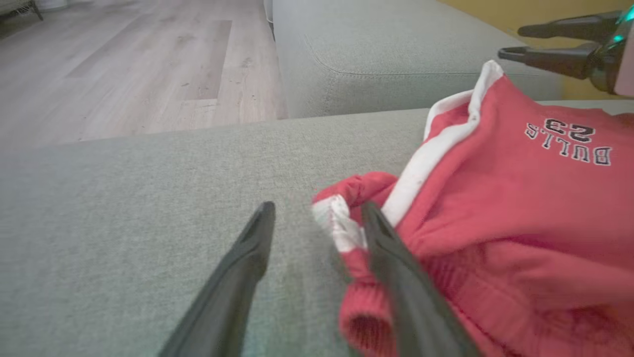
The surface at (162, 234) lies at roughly 12.8 cm from the camera.
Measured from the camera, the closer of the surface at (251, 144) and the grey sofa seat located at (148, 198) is the grey sofa seat located at (148, 198).
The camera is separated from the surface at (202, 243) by 12.5 cm.
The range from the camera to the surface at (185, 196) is 14.9 cm.
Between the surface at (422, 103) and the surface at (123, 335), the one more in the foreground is the surface at (123, 335).
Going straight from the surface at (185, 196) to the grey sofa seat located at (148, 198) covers 2.3 cm.
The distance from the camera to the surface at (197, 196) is 14.9 cm.
